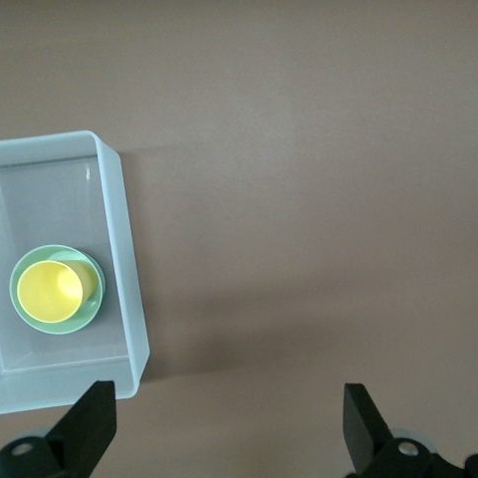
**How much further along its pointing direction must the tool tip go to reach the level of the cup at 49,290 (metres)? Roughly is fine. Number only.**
0.32

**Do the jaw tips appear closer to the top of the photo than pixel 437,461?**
yes

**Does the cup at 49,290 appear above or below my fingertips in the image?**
above

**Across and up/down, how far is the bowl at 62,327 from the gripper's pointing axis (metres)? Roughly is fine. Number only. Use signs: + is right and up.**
(-0.25, -0.08)

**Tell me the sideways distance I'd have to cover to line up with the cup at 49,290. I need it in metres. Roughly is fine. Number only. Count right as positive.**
-0.25

